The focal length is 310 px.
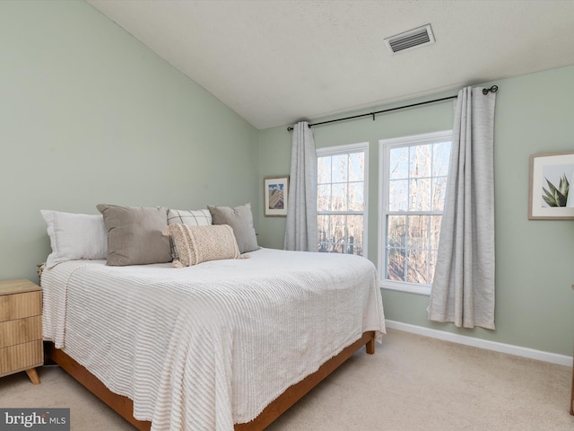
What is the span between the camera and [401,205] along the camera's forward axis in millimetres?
3229

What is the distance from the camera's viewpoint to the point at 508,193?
2.62 metres

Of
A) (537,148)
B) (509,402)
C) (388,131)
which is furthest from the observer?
(388,131)

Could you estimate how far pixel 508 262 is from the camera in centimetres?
263

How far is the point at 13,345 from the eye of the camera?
6.33 feet

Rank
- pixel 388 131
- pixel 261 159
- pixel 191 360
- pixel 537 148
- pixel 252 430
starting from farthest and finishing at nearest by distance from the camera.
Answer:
pixel 261 159 > pixel 388 131 > pixel 537 148 > pixel 252 430 > pixel 191 360

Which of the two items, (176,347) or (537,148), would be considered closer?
(176,347)

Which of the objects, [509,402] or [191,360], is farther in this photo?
[509,402]

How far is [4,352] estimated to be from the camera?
190 cm

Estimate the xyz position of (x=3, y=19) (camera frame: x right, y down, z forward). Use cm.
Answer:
(-198, -137, 219)

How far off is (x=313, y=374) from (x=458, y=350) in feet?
5.16

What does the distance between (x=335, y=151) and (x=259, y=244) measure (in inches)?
63.2

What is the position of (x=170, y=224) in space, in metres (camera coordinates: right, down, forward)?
(-0.87, 0.07, 2.34)

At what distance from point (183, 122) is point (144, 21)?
944mm

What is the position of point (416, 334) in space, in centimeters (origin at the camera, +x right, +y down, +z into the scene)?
(125, 115, 302)

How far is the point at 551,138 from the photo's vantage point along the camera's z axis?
2.45m

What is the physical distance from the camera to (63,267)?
6.68 ft

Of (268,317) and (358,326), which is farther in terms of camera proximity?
(358,326)

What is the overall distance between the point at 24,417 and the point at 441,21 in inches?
135

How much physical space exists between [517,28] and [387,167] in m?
1.47

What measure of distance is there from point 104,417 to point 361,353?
6.03 feet

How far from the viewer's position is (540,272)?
8.23ft

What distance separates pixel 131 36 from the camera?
9.52 ft
